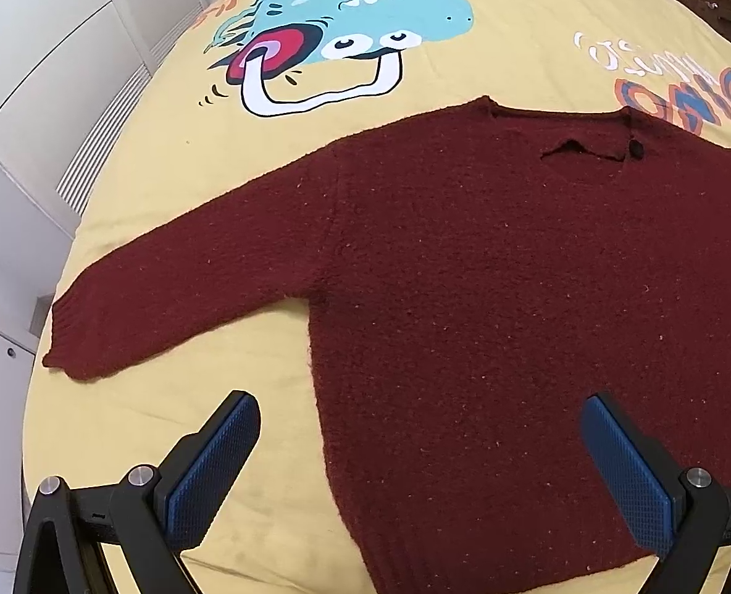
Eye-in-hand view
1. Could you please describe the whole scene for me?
A dark red knitted garment is spread out on a yellow cover printed with cartoon designs, including a turquoise creature. Two black gripper fingers with blue pads reach in from the bottom of the view. Pale, panelled surfaces can be seen on the left.
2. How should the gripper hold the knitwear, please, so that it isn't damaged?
Gently, without snagging or stretching the knit.
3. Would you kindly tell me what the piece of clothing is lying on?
The clothing is lying on a yellow cover with cartoon prints.
4. The dark red knitted sweater at (509, 299) and point (682, 200): distance in cm?
22.0 cm.
5. Report the depth value at the yellow bed cover at (168, 175). Give it in cm.
51.9 cm.
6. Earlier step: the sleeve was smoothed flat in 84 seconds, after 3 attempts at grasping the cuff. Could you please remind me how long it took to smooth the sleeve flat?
It took 84 seconds to smooth the sleeve flat.
